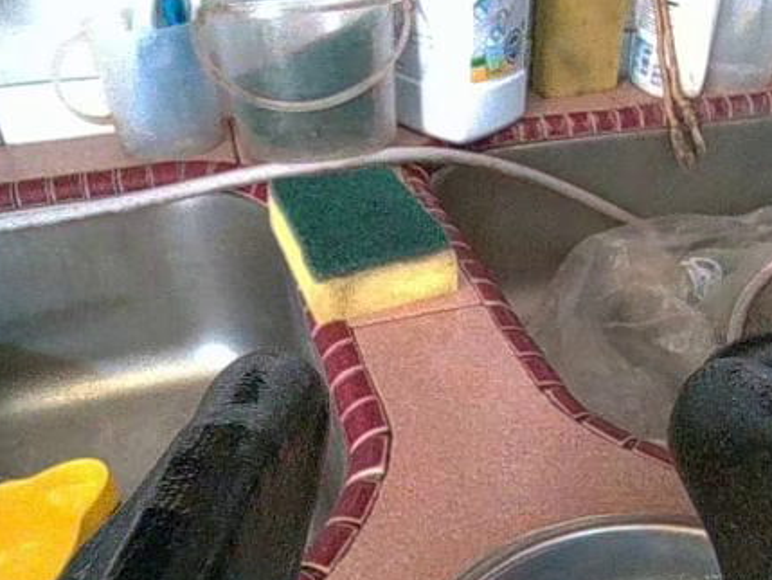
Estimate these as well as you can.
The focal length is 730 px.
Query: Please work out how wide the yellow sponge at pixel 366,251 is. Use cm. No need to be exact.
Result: Approximately 7 cm.
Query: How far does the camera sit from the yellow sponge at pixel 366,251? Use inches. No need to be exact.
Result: Approximately 13 in.
